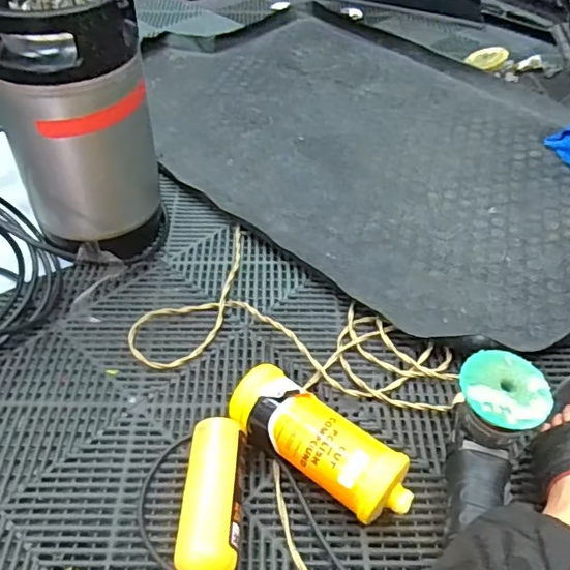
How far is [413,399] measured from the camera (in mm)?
772

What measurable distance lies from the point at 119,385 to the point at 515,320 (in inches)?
22.63

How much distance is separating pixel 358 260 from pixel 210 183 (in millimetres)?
325

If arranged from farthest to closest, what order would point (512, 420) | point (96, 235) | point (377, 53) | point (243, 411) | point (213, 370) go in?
point (377, 53), point (96, 235), point (213, 370), point (243, 411), point (512, 420)

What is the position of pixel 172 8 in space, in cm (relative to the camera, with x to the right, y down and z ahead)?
(-31.9, -77.9, 166.4)

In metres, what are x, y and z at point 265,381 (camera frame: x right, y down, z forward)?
(-0.023, 0.113, 0.673)

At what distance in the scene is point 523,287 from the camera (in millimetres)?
924

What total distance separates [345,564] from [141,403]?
326mm

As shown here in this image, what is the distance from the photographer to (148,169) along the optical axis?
942 mm

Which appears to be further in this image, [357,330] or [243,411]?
[357,330]

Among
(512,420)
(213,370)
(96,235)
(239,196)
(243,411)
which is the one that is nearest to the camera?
(512,420)

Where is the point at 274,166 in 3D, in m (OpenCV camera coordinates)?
(-0.021, -0.235, 1.158)

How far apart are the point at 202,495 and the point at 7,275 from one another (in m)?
0.54

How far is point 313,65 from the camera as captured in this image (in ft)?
4.77

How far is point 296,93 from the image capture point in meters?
1.35

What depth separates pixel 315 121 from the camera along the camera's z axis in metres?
1.28

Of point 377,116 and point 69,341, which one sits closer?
point 69,341

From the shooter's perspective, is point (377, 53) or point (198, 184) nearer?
point (198, 184)

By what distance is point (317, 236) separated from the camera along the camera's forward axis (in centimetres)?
99.6

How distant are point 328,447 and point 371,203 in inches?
22.25

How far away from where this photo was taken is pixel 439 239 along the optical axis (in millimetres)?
998

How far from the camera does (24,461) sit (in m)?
0.69

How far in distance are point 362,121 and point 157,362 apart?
743 millimetres
